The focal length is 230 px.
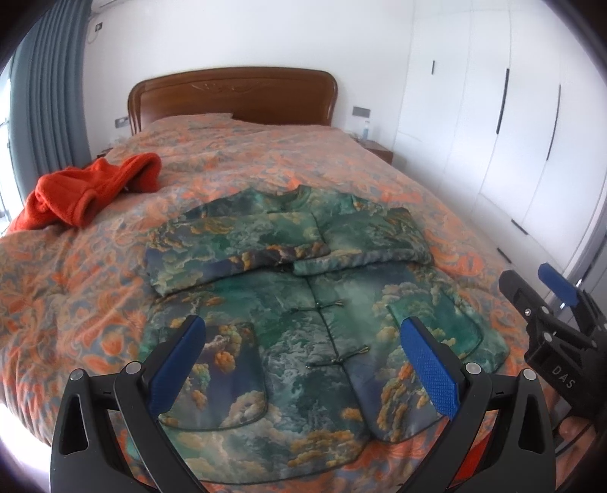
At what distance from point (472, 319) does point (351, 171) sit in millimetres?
686

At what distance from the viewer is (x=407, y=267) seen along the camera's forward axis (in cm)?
41.2

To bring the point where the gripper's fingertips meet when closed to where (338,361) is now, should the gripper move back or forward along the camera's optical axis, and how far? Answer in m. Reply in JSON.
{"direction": "forward", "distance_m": 0.126}

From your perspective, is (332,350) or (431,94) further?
(431,94)

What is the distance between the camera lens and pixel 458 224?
0.603 meters

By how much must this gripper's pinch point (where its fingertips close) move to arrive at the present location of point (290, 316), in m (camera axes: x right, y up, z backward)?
(-0.014, -0.055, -0.176)

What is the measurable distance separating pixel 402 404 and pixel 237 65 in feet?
7.061

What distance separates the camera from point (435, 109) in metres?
1.451

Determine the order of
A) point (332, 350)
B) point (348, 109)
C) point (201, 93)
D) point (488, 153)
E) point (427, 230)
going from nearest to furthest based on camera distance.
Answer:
point (332, 350) → point (427, 230) → point (488, 153) → point (201, 93) → point (348, 109)

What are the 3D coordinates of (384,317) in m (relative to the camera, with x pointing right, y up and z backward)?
(0.120, -0.097, -0.312)

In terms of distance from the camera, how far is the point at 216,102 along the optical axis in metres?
1.474

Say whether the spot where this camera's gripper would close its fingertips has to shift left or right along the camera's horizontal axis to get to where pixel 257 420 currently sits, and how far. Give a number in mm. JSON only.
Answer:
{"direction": "left", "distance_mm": 45}

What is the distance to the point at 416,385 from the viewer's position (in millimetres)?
227

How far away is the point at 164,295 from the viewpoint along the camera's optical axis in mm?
317

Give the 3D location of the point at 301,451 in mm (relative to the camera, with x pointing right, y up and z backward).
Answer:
(1, -199, -168)

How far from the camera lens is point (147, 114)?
136.2 centimetres

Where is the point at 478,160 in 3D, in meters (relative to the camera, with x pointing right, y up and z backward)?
(1.220, 0.618, -1.171)

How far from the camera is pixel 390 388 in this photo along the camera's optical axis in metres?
0.226

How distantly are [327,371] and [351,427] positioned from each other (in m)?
0.075

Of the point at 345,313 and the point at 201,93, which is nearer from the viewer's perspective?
the point at 345,313

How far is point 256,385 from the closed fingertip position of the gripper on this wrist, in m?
0.152

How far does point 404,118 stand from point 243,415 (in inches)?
97.84

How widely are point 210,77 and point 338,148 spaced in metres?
1.238

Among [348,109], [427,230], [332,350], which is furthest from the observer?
[348,109]

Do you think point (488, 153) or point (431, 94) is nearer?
point (488, 153)

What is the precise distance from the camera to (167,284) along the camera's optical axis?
0.321 m

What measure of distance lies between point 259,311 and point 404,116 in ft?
7.780
